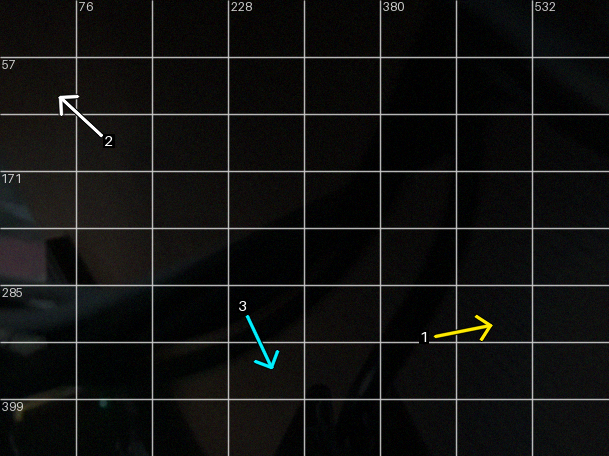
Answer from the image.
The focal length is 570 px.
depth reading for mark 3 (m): 0.296
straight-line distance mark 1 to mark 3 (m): 0.148
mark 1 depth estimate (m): 0.177
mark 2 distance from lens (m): 0.501
